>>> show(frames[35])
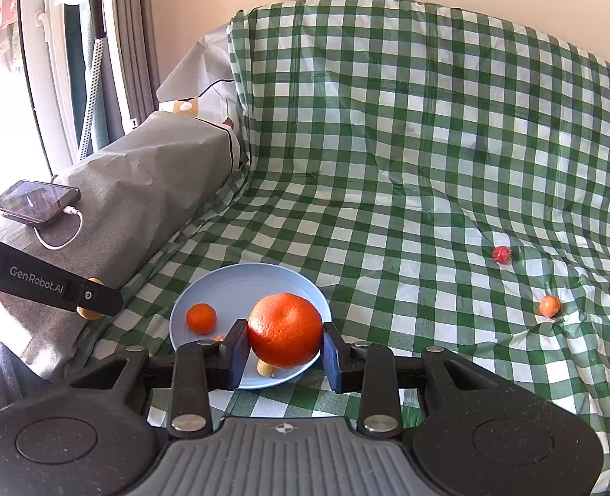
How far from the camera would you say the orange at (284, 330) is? about 122mm
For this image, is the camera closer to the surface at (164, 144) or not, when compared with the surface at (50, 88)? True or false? true
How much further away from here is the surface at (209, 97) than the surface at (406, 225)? about 108mm
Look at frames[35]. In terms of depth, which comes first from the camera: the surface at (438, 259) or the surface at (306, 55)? the surface at (438, 259)
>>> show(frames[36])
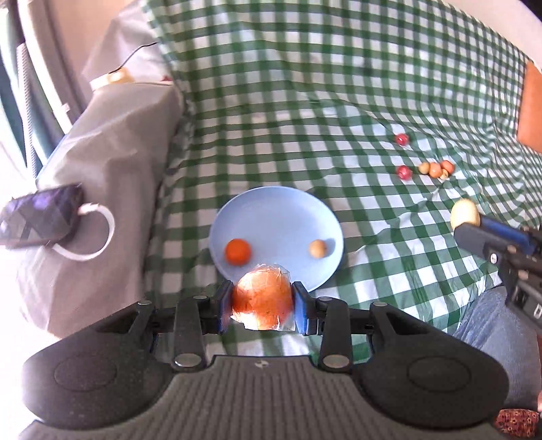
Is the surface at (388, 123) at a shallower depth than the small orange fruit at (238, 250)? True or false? false
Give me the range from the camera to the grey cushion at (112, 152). about 294mm
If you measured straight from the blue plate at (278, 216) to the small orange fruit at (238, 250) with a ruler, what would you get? about 97mm
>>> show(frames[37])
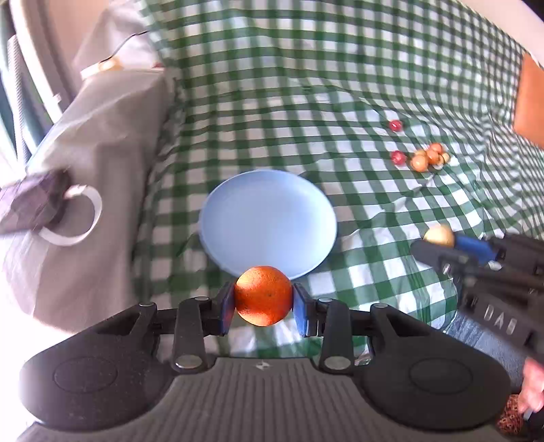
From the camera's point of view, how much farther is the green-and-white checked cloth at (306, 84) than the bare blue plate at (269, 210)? about 162mm
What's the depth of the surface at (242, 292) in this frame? about 130mm
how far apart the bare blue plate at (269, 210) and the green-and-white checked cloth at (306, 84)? about 374mm
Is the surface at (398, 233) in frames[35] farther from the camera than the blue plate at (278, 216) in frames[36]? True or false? true
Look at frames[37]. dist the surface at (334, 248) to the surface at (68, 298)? about 338mm
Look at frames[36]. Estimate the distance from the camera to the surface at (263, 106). about 569mm
